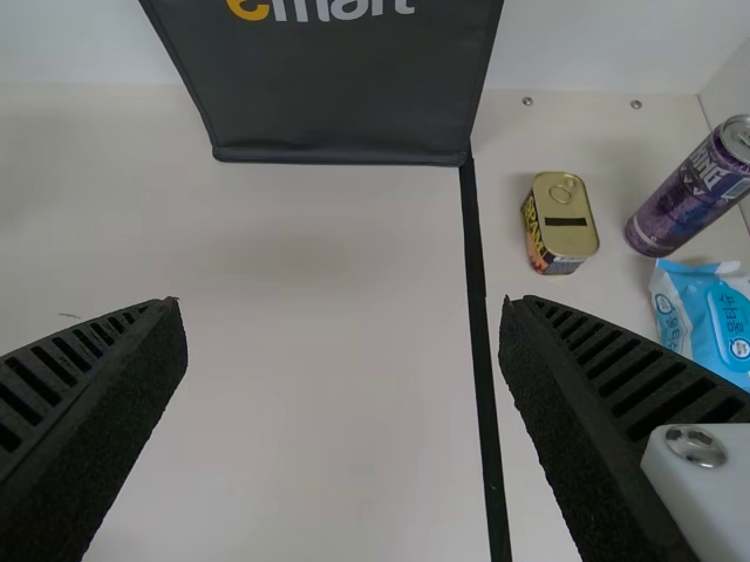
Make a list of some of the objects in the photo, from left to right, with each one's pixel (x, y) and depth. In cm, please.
black emart bag: [291, 81], 44.1 cm
gold tin can: [557, 214], 46.0 cm
blue wet wipes pack: [702, 313], 41.1 cm
purple soda can: [715, 177], 37.8 cm

